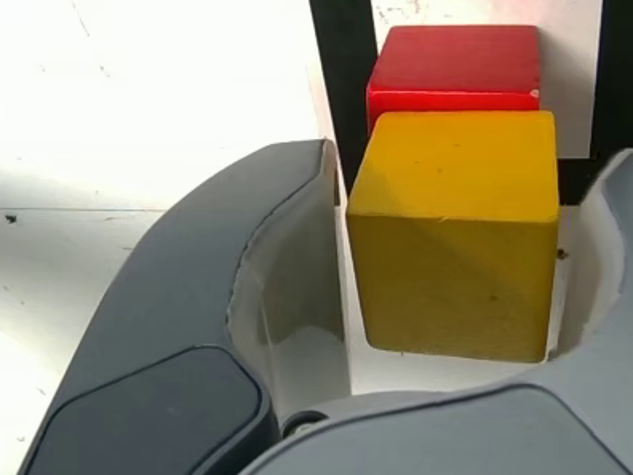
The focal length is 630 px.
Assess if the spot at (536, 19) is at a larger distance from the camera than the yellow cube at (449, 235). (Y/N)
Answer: Y
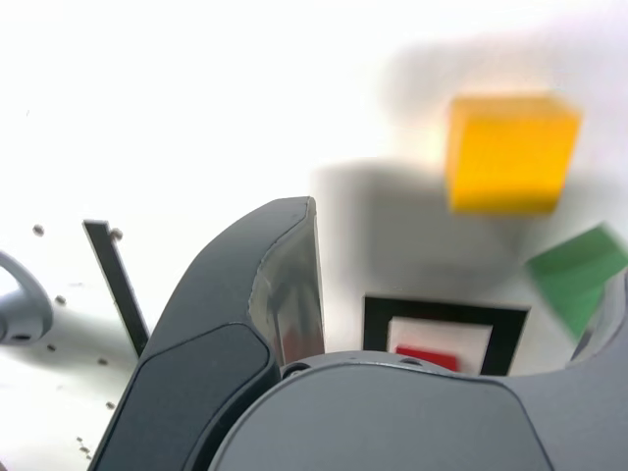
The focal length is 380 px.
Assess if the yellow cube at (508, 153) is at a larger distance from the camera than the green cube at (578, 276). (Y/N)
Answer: N
